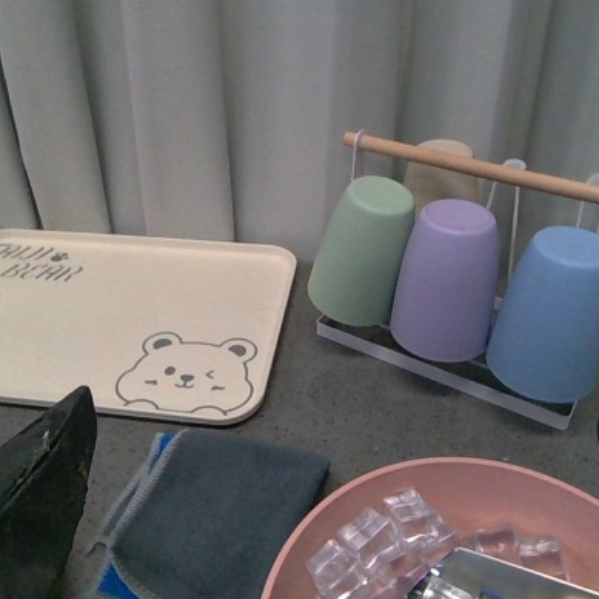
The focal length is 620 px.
Laterally, the pink bowl @ column 407, row 482 lies away from the gripper tips by 0.056 m to the right.
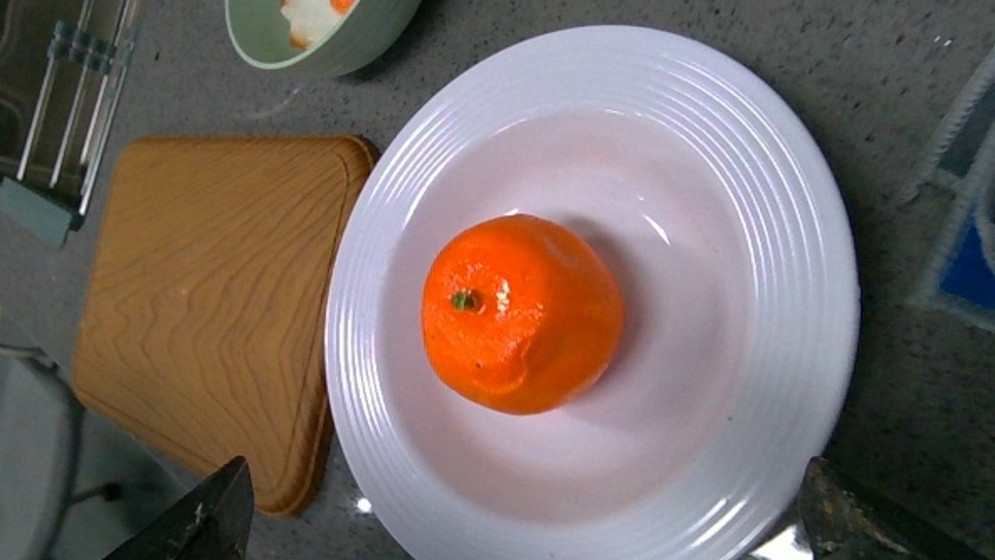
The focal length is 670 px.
Laterally, the plate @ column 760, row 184 lies away from the gripper tips by 0.086 m to the right.
